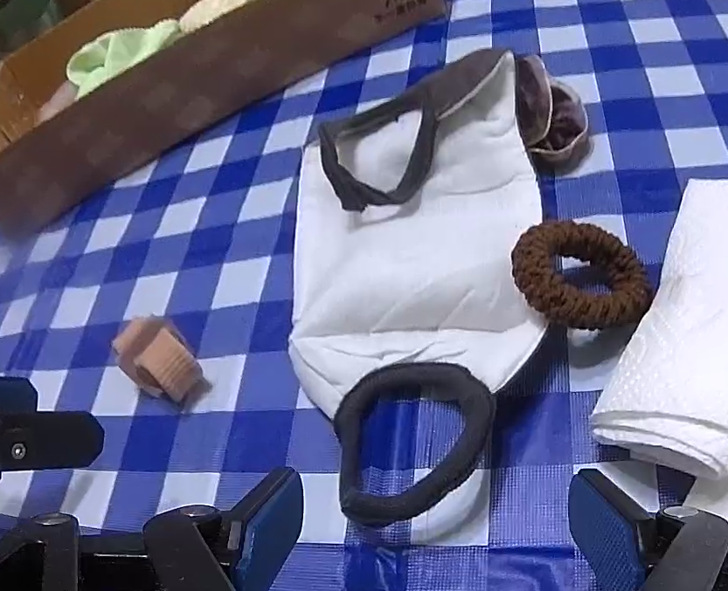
Measured from the camera, pixel [568, 273] is 0.247 metres away.
The distance from the camera to pixel [47, 353] is 0.328 metres.
The camera is separated from pixel [0, 6] by 1.092 metres.
The z-distance from the camera to pixel [422, 568] is 0.198 metres.
Pixel [401, 207] sits 0.282 metres from the camera.
Taking depth into account, pixel [401, 207] and pixel [717, 47] are 0.207 metres apart.
In camera coordinates, pixel [349, 209] has a depth of 0.281 metres.
